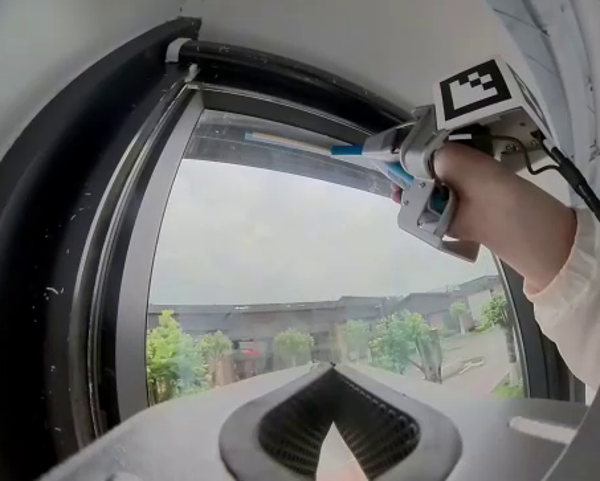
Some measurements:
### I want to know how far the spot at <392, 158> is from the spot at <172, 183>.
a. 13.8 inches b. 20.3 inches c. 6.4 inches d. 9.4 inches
d.

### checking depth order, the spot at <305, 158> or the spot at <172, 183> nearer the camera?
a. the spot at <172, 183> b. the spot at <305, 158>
a.

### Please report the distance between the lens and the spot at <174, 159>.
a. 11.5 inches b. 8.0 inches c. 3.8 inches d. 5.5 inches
b.

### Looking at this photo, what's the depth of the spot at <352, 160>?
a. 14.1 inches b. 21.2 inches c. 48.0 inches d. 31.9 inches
a.

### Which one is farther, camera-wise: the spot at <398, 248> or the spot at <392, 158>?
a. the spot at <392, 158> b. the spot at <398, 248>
b.

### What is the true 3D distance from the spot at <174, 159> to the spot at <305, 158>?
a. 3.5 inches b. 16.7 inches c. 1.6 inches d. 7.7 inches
d.

